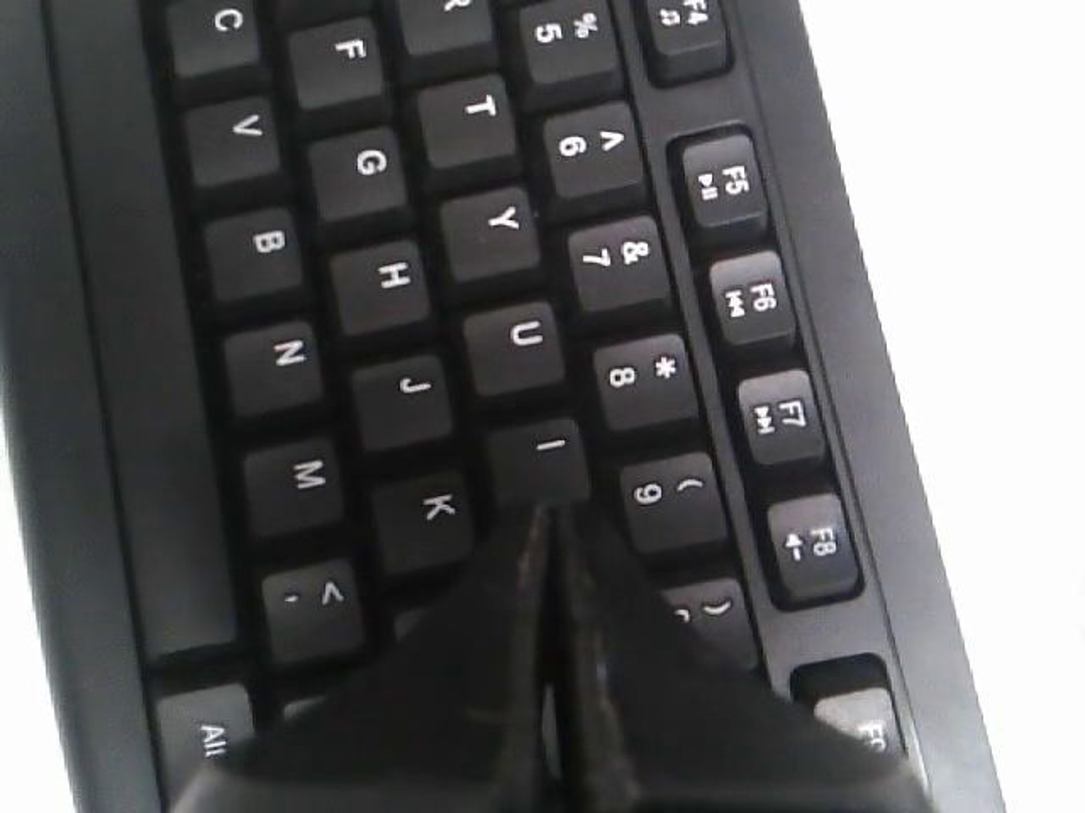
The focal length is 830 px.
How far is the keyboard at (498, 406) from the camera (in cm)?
13.4
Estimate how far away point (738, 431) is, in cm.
13.2
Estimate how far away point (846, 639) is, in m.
0.130
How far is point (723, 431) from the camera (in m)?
0.134
